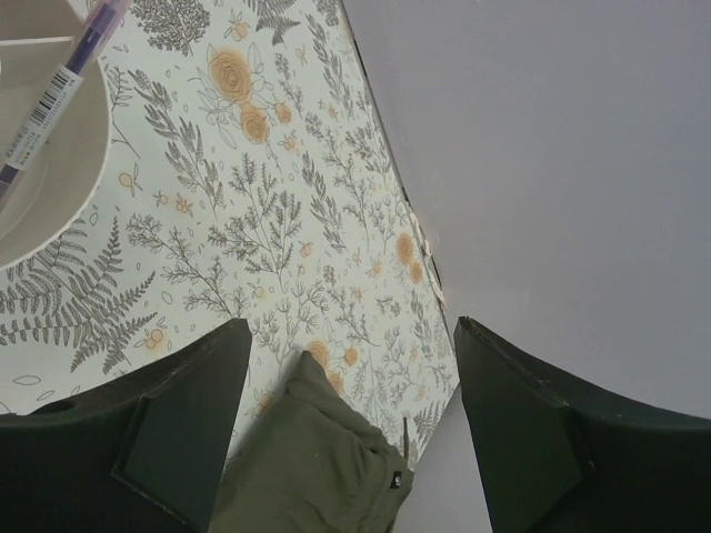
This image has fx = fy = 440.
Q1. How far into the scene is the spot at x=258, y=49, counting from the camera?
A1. I'd say 37.1 cm.

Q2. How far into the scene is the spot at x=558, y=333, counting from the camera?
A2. I'd say 58.9 cm.

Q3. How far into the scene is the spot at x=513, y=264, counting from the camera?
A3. I'd say 57.1 cm.

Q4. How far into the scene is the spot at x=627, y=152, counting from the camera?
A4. I'd say 43.0 cm.

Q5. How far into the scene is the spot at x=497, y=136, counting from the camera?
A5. I'd say 49.0 cm.

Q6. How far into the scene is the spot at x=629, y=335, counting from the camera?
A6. I'd say 53.6 cm.

